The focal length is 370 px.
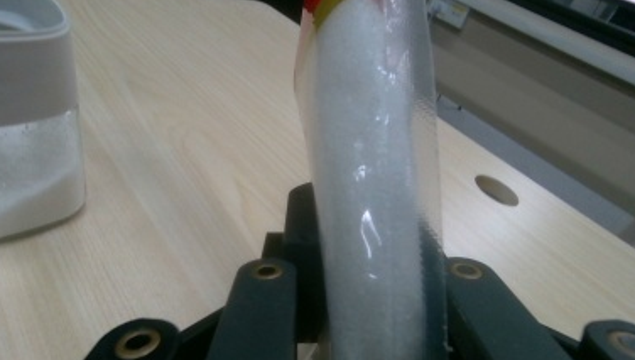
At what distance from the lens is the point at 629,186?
1354 mm

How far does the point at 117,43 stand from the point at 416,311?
1.408 ft

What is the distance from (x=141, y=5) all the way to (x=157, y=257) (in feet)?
1.384

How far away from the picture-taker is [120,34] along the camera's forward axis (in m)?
0.401

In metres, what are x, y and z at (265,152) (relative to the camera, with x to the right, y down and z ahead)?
(-0.044, -0.023, 0.313)

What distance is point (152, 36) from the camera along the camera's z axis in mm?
423

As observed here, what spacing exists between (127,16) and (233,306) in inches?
19.37

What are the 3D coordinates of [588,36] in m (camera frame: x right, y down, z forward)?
(1.044, -0.553, 1.439)

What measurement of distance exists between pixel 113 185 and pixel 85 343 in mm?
105

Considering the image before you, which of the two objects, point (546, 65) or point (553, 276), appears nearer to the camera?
point (553, 276)

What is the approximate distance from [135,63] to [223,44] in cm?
13.5

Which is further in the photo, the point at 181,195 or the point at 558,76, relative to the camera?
the point at 558,76

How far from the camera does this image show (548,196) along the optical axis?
428mm

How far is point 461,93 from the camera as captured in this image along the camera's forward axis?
168.8cm

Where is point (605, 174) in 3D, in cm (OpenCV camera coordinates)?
(108.3, -1.8, 139.5)

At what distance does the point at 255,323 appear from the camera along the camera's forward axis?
2.34 inches

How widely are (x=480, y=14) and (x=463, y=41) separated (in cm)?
12.0

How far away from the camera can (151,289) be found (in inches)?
7.24

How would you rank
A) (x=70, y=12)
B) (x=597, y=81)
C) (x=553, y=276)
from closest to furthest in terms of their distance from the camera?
(x=553, y=276)
(x=70, y=12)
(x=597, y=81)

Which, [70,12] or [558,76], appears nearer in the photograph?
[70,12]

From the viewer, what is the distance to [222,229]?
0.757ft

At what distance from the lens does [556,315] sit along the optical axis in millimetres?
272

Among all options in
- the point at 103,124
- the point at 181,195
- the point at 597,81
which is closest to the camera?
the point at 181,195
